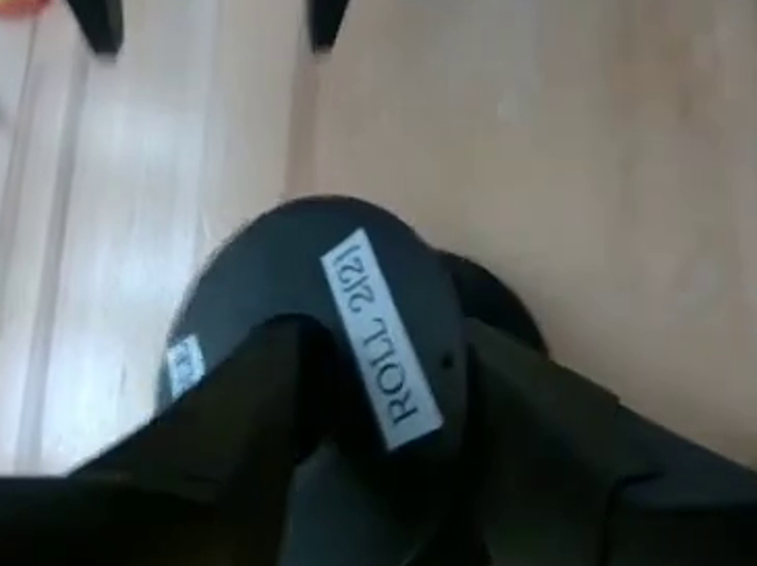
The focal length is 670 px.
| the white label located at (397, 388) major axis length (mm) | 33 |
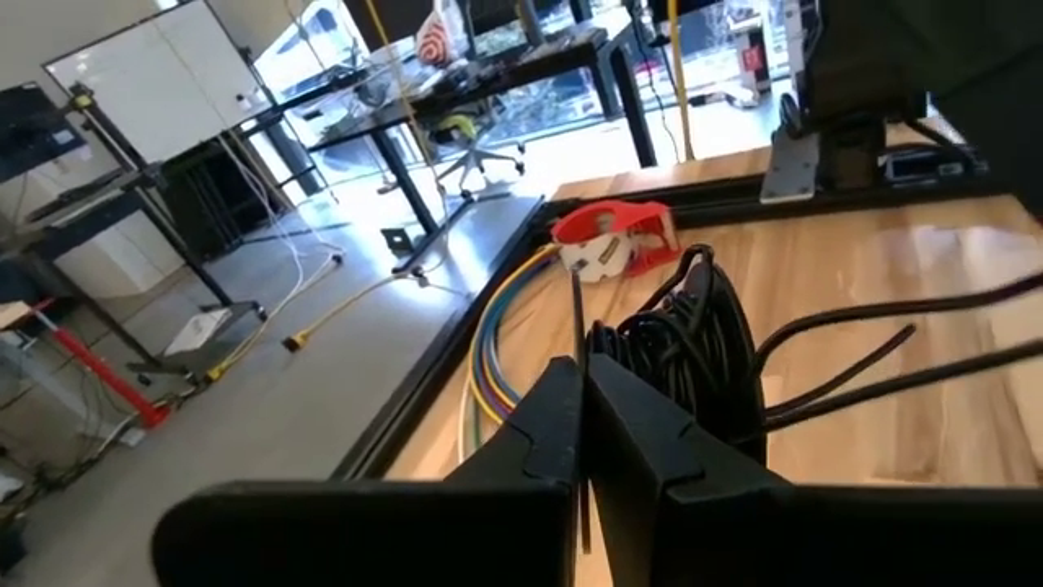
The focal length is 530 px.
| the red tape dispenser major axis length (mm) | 122 |
